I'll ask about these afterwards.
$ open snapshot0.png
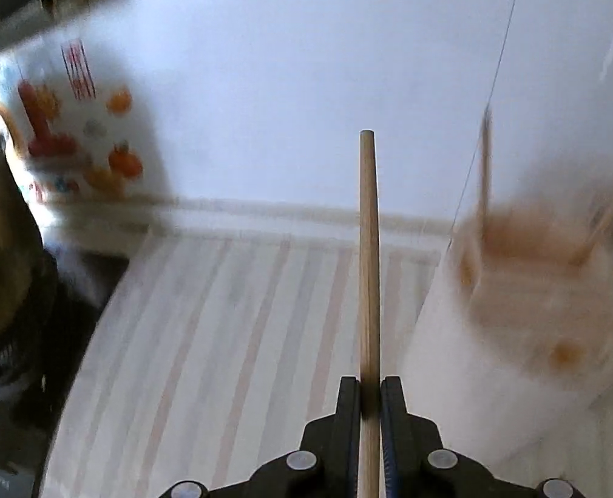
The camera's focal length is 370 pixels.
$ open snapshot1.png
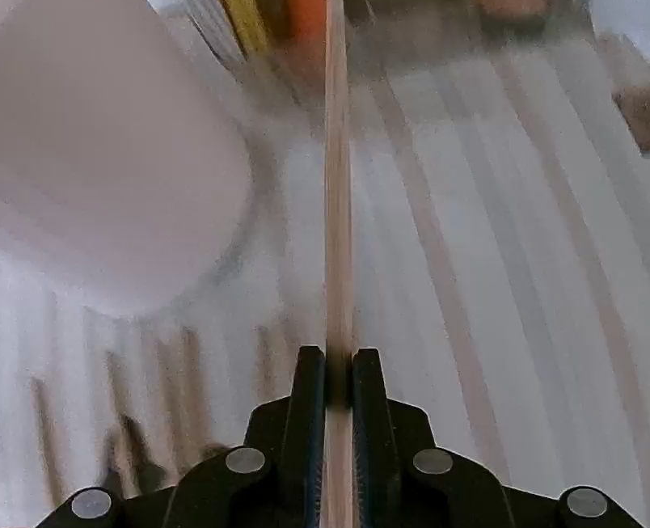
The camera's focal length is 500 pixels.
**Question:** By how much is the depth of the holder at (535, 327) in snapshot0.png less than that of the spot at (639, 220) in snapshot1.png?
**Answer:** 79 mm.

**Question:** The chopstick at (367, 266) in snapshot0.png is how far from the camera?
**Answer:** ~121 mm.

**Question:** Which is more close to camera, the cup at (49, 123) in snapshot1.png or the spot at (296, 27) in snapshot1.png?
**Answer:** The cup at (49, 123) in snapshot1.png.

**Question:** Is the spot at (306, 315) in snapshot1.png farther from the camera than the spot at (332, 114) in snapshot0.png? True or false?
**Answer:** False.

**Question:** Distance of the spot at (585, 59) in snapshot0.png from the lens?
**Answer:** ~232 mm.

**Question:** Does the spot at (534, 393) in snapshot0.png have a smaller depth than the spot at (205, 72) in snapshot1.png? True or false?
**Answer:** True.

